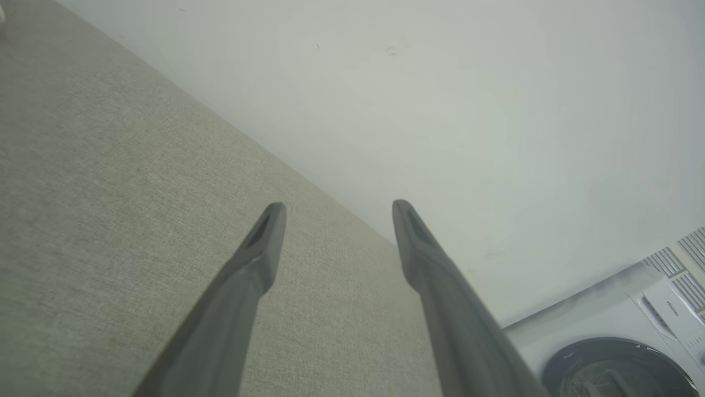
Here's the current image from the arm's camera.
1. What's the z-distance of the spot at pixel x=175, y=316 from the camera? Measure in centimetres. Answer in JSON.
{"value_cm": 17.8}
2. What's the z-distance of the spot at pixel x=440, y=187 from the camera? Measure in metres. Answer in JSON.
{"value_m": 0.704}
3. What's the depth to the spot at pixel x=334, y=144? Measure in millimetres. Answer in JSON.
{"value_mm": 609}
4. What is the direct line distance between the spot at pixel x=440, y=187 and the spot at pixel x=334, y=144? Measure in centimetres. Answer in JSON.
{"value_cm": 30.2}
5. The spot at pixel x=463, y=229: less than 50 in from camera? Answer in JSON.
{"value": true}
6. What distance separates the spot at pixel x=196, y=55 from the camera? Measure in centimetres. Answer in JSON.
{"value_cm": 48.8}
